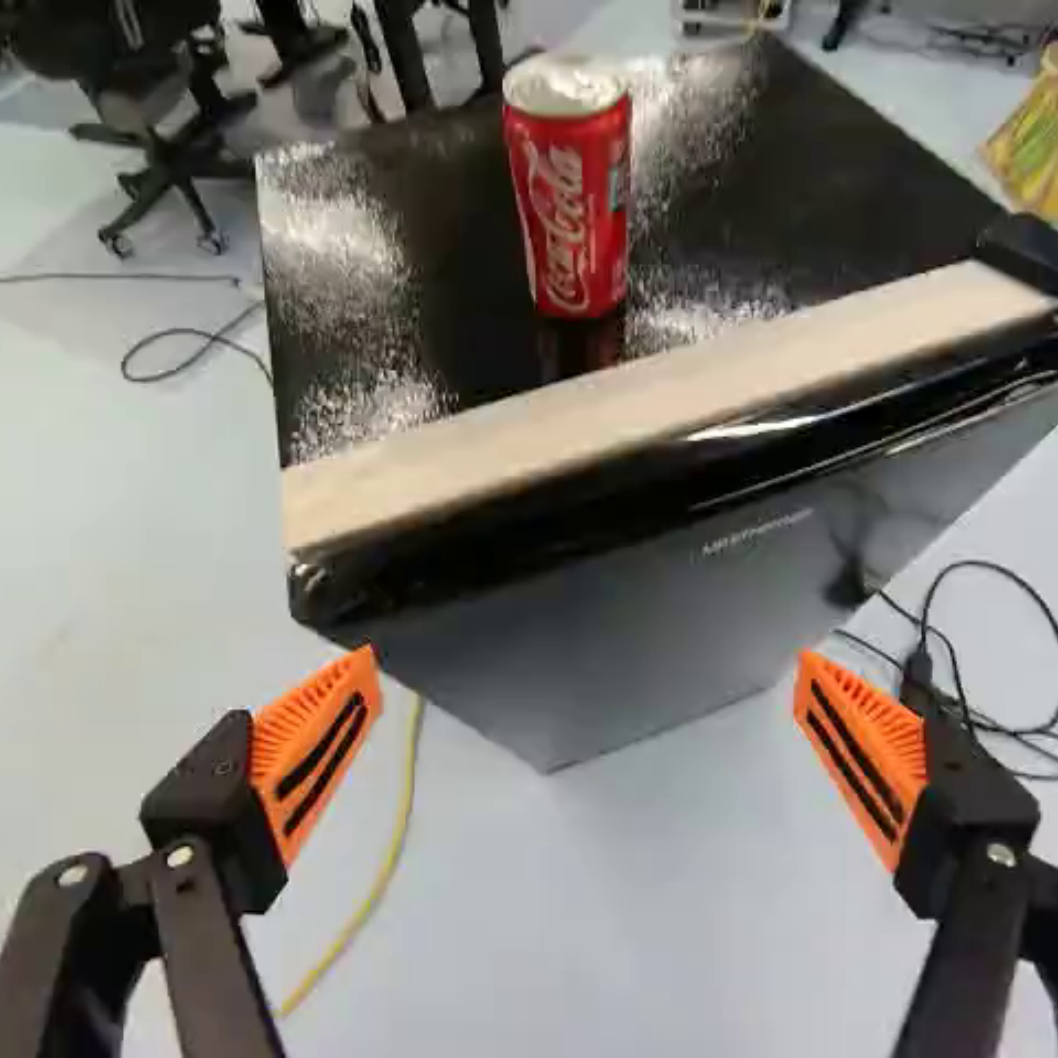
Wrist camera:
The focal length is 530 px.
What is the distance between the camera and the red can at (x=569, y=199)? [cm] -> 25.0 centimetres
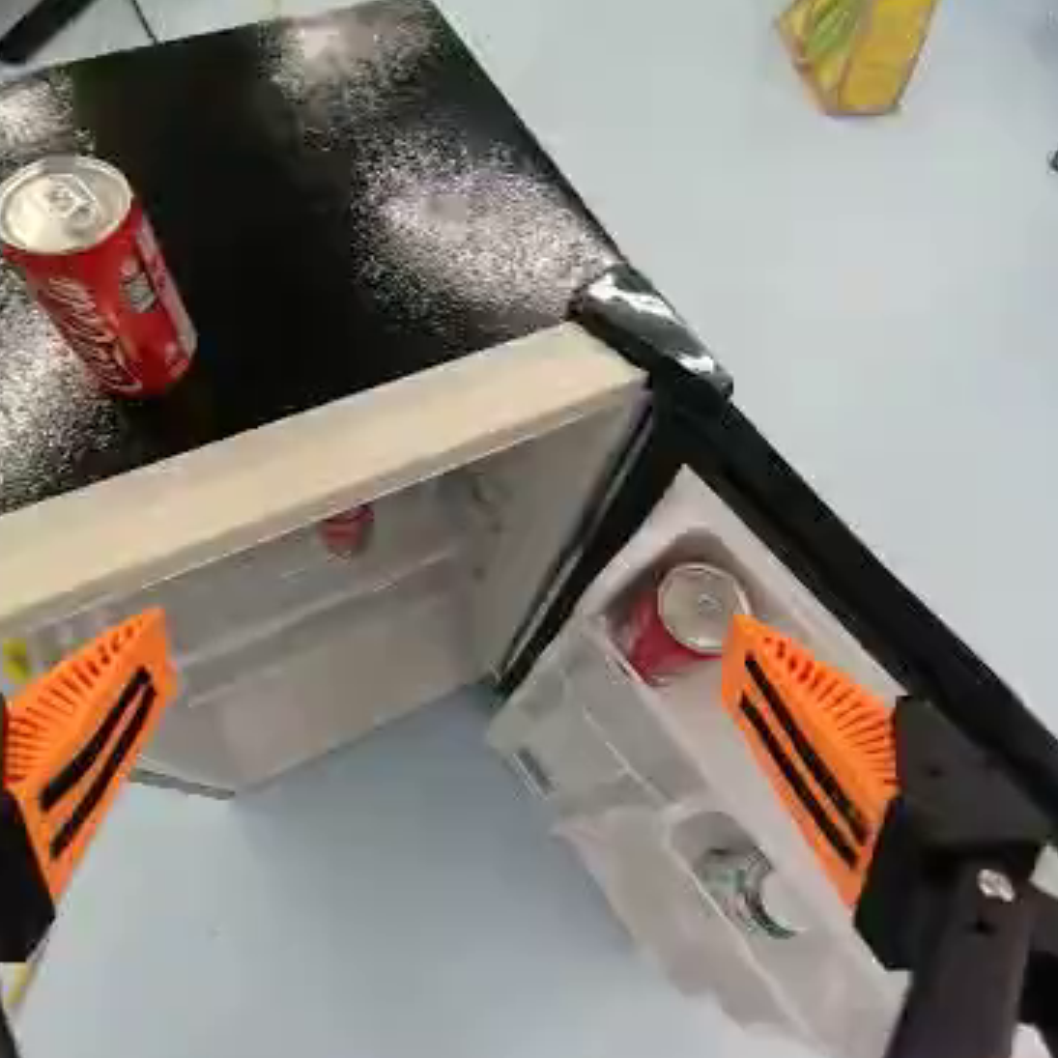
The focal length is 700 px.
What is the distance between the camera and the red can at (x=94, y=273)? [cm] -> 28.9 centimetres
